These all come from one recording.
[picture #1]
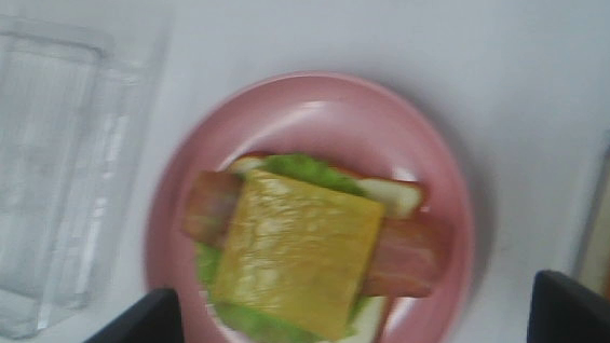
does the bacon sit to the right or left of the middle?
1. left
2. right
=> 1. left
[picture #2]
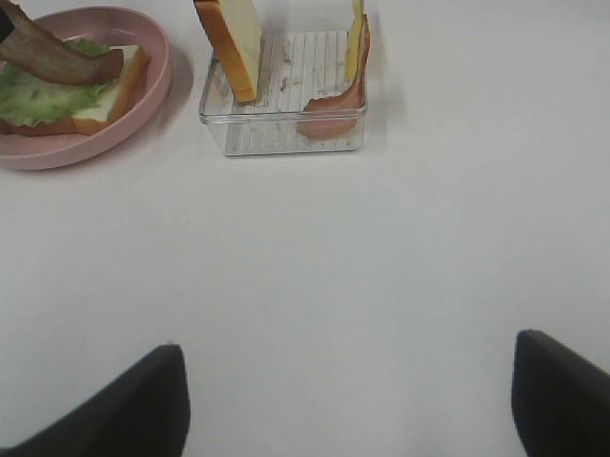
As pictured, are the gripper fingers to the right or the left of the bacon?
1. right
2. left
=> 1. right
